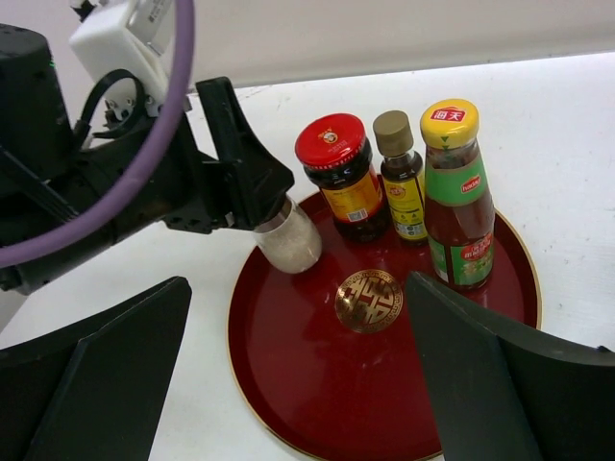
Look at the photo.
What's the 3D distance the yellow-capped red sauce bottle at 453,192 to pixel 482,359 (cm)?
~18.6 centimeters.

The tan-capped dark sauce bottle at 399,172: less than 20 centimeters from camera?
No.

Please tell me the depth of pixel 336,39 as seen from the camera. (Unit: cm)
~62.8 centimeters.

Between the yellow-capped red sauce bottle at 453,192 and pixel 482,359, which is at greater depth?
The yellow-capped red sauce bottle at 453,192.

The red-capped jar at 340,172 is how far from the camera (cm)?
~33.4 centimeters.

